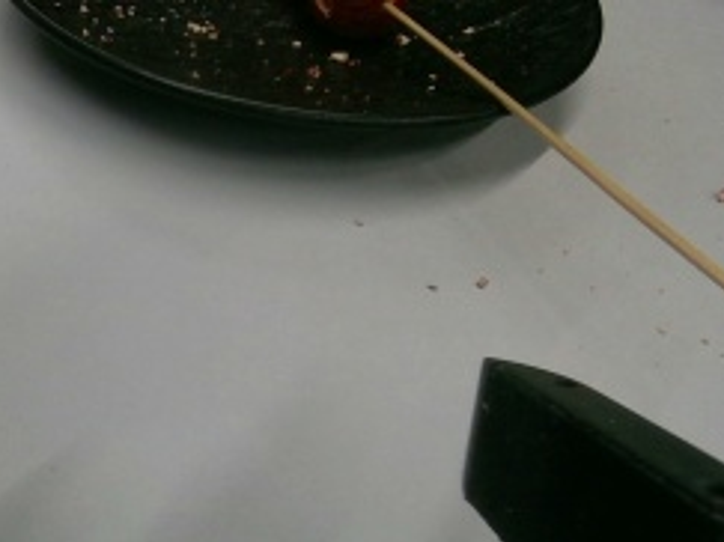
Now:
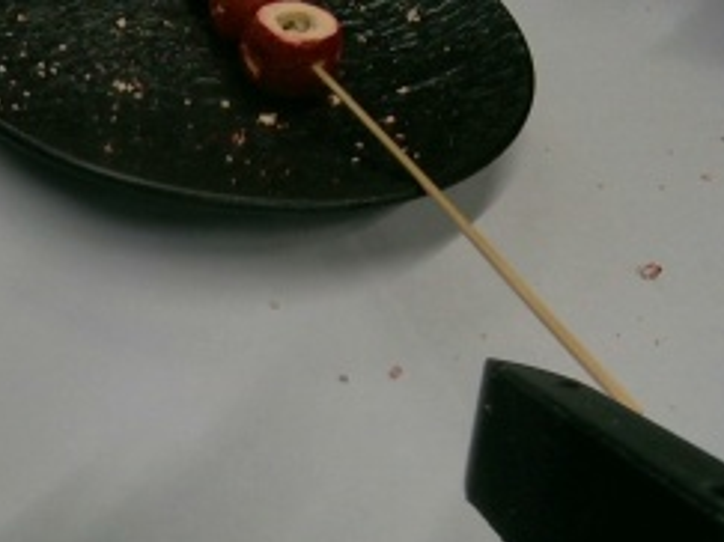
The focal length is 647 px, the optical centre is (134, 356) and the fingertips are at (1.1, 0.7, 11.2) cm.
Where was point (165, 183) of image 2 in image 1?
[254, 100]
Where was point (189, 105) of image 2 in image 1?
[262, 45]
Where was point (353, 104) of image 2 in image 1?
[427, 35]
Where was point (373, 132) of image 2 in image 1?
[450, 59]
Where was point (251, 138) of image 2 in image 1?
[326, 72]
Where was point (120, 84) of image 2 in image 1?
[195, 26]
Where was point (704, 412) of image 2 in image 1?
out of view
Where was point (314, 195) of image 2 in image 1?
[399, 113]
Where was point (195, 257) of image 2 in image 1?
[277, 182]
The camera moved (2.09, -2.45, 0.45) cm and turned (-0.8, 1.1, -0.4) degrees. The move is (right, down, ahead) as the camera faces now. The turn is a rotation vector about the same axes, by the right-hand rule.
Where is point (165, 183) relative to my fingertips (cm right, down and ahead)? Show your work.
In image 1: (254, 100)
Lens distortion: small
With the camera's turn undone = (254, 100) rotated by (0.8, -1.1, 0.4) degrees = (244, 91)
Shift in y = 91 - 183 = -92 px
Pixels from centre = 91 - 356 = -265 px
Depth = (focal length · move down - pixels from centre · move ahead) / shift = (647 · (-2.45) - (-265) · 0.45) / (-92) = (-1585.15 - (-119.25)) / (-92) = -1465.9 / (-92) = 15.9 cm
Right of the camera = (x - centre x) · depth / focal length = (165 - 134) · 15.9 / 647 = 0.8 cm
Down from the camera = (y - centre y) · depth / focal length = (183 - 356) · 15.9 / 647 = -4.3 cm
From the fingertips = (right, down, depth) - fingertips = (0.8, -4.3, 15.9) - (1.1, 0.7, 11.2) = (-0.3, -5.0, 4.7) cm
Between the fingers? no
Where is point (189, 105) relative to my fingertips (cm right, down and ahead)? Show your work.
In image 1: (262, 45)
Lens distortion: small
With the camera's turn undone = (262, 45) rotated by (0.8, -1.1, 0.4) degrees = (252, 36)
Shift in y = 36 - 105 = -69 px
Pixels from centre = 36 - 356 = -320 px
Depth = (focal length · move down - pixels from centre · move ahead) / shift = (647 · (-2.45) - (-320) · 0.45) / (-69) = (-1585.15 - (-144)) / (-69) = -1441.15 / (-69) = 20.9 cm
Right of the camera = (x - centre x) · depth / focal length = (189 - 134) · 20.9 / 647 = 1.8 cm
Down from the camera = (y - centre y) · depth / focal length = (105 - 356) · 20.9 / 647 = -8.1 cm
From the fingertips = (right, down, depth) - fingertips = (1.8, -8.1, 20.9) - (1.1, 0.7, 11.2) = (0.7, -8.8, 9.7) cm
Between the fingers? no
